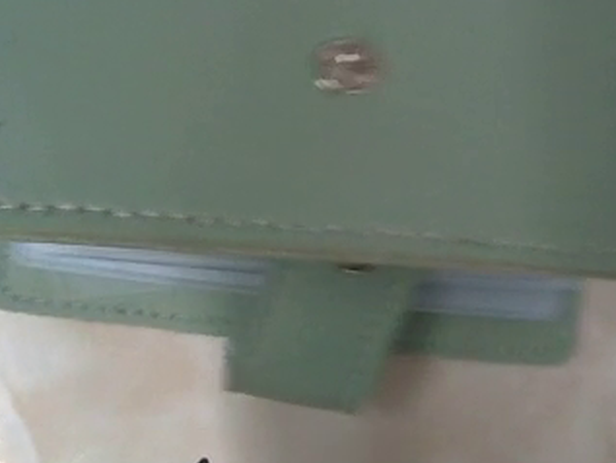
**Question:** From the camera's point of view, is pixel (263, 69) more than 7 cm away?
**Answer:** yes

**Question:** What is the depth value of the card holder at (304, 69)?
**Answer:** roughly 9.7 cm

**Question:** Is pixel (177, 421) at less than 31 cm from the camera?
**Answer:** yes

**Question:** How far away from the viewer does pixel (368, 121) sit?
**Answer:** roughly 9.4 cm

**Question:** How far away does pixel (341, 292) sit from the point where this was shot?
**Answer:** roughly 12.3 cm

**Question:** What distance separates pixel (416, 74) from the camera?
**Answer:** roughly 9.8 cm

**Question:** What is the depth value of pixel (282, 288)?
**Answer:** roughly 12.0 cm

